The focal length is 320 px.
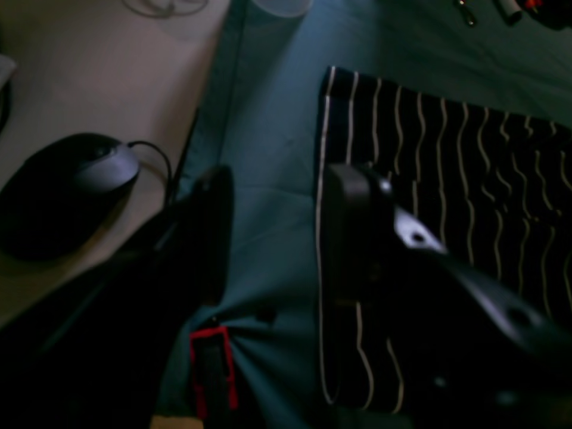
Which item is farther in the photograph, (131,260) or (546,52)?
(546,52)

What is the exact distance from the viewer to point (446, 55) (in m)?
0.41

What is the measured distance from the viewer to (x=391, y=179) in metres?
0.31

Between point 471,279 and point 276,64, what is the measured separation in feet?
1.07

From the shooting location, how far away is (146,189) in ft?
0.86

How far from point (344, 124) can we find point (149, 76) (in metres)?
0.19

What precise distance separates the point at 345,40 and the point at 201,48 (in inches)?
6.53

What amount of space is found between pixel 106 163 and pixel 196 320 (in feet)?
0.44

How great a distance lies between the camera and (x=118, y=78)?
293 mm

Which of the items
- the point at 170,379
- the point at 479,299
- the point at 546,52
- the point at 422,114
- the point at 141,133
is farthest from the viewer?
the point at 546,52

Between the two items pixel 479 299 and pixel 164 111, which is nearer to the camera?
pixel 479 299

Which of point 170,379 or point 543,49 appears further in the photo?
point 543,49

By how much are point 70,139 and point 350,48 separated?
0.30 meters

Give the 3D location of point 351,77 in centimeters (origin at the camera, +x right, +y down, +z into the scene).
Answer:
(7.1, -15.0, 35.3)

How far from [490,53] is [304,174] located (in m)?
0.34

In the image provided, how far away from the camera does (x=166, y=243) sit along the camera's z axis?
8.0 centimetres

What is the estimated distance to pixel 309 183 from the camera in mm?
298

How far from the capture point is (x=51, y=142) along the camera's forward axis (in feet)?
0.84

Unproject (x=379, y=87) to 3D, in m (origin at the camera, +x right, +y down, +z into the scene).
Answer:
(0.104, -0.140, 0.357)

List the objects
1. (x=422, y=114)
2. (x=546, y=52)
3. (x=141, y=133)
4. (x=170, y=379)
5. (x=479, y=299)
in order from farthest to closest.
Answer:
(x=546, y=52), (x=422, y=114), (x=141, y=133), (x=170, y=379), (x=479, y=299)

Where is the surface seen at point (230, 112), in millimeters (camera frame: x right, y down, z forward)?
(-52, -94, 301)

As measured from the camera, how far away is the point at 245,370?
228 mm

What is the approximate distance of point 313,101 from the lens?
33.3 centimetres
